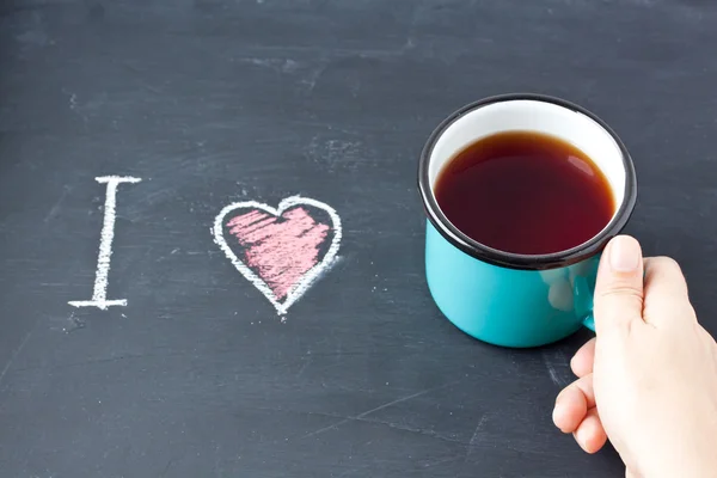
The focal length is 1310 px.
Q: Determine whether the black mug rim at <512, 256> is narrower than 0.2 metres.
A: yes
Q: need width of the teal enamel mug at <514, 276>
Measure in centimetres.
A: About 7.4 centimetres.
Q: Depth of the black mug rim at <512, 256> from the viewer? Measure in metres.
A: The camera is 0.500 metres from the black mug rim at <512, 256>.
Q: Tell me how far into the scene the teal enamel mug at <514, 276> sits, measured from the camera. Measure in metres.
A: Somewhere near 0.512 metres.
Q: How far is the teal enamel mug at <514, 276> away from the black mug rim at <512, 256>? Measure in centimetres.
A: That's roughly 1.5 centimetres.
